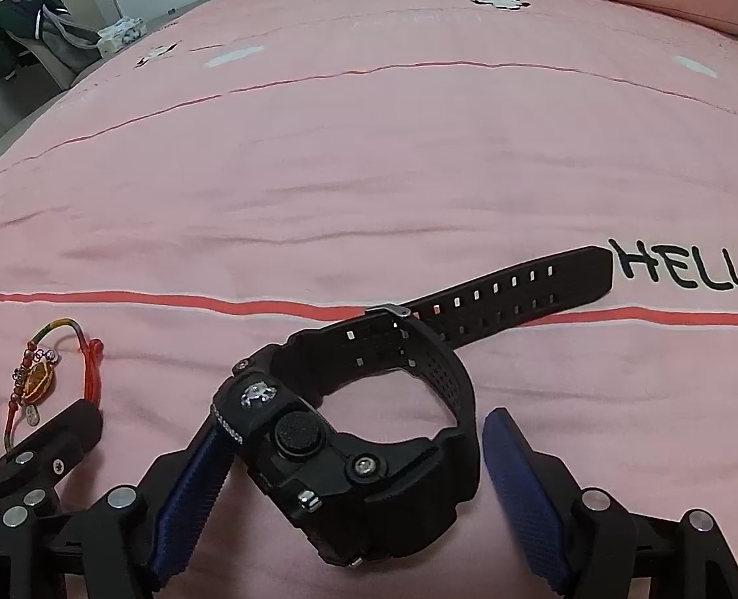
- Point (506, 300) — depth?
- About 12.1 cm
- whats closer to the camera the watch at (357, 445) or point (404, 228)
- The watch at (357, 445)
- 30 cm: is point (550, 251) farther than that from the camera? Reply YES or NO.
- NO
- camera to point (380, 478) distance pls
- About 6.6 cm
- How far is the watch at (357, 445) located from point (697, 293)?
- About 14.5 cm
